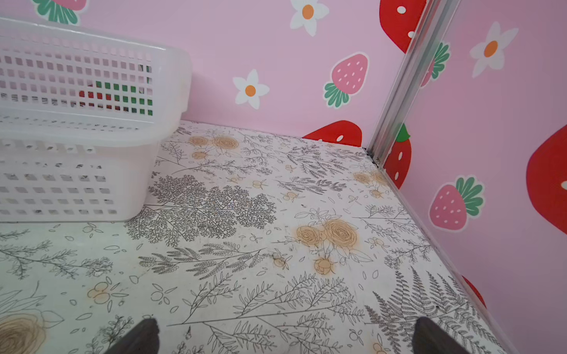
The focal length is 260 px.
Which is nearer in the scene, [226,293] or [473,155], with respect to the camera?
[226,293]

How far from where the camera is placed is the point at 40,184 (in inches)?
7.52

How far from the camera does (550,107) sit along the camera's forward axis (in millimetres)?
271

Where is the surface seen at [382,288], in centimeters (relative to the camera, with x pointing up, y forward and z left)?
(-10.3, 25.3, -9.8)

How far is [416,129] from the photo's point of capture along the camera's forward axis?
46.9 centimetres

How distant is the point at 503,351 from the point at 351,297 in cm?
14.1

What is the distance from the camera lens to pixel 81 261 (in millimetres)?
211

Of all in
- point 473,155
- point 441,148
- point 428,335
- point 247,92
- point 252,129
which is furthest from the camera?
point 252,129

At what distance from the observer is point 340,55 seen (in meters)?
0.461

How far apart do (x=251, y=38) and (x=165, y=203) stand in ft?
0.952

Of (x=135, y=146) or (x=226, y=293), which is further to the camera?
(x=226, y=293)

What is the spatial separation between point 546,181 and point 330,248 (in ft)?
0.761

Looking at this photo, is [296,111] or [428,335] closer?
[428,335]

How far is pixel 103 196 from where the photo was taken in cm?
21.2

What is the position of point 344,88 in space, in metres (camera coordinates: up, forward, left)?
(0.155, 0.492, -0.114)

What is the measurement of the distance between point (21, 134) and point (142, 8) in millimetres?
326

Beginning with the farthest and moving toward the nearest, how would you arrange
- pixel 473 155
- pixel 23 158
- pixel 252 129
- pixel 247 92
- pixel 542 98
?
1. pixel 252 129
2. pixel 247 92
3. pixel 473 155
4. pixel 542 98
5. pixel 23 158

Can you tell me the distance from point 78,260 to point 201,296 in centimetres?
10.4

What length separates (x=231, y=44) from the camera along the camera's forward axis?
0.432 meters

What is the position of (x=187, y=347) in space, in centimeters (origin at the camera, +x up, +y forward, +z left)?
(-11.1, 17.8, 6.6)

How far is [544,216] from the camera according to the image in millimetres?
265

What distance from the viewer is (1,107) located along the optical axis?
34.2 centimetres

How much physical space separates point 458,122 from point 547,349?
26.9 centimetres
